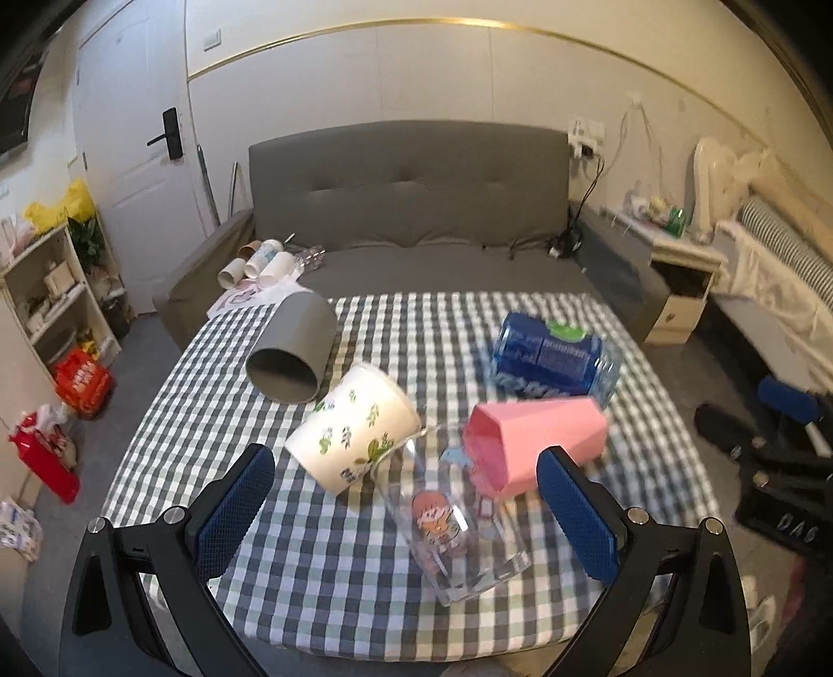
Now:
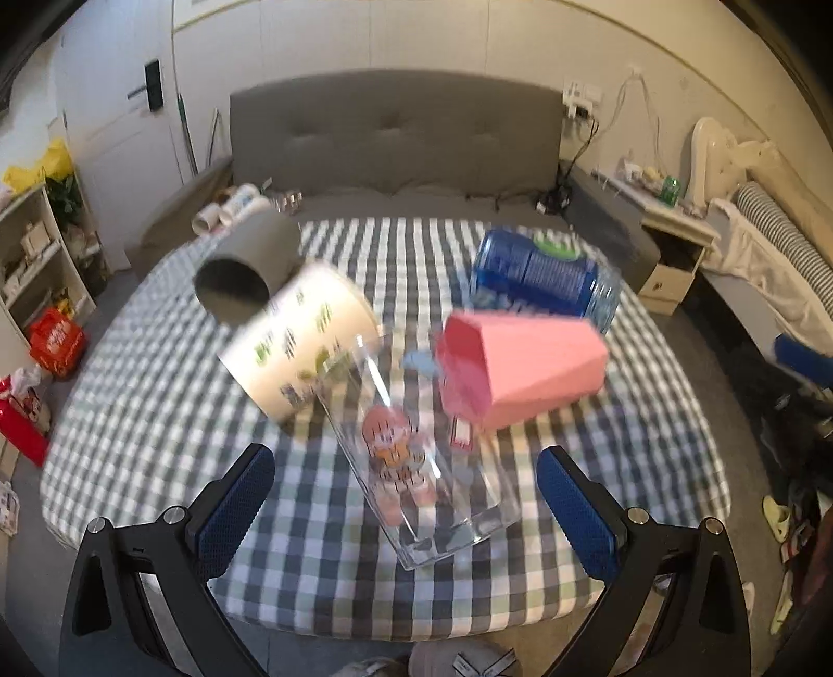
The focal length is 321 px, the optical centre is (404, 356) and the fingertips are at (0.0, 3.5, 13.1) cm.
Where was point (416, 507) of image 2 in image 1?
[450, 559]
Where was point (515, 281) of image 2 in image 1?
[529, 364]
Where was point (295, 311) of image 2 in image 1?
[348, 407]
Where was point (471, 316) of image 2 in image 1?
[493, 410]
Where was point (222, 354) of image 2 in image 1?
[285, 440]
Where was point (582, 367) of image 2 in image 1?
[585, 441]
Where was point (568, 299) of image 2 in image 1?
[575, 377]
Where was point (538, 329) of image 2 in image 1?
[547, 416]
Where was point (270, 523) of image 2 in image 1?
[332, 575]
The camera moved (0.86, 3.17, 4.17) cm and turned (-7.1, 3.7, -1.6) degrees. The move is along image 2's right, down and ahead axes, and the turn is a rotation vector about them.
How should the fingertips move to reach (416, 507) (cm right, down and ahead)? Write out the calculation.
Same point in image 1: (450, 559)
Lens distortion: too large to triangulate
Depth ≈ 11.2 cm
Right of the camera ≈ 0.5 cm
Down from the camera ≈ 5.7 cm
Offset = (right, down, depth) − fingertips = (0.5, 5.7, 11.2) − (0.0, 3.5, 13.1) = (0.5, 2.2, -1.9) cm
Between the fingers? maybe
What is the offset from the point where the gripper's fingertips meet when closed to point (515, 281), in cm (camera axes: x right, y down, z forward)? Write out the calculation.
Same point in image 1: (529, 364)
Lens distortion: too large to triangulate
Depth ≈ 21.3 cm
Right of the camera ≈ 7.9 cm
Down from the camera ≈ -5.3 cm
Offset = (right, down, depth) − fingertips = (7.9, -5.3, 21.3) − (0.0, 3.5, 13.1) = (7.9, -8.8, 8.2) cm
Between the fingers? no
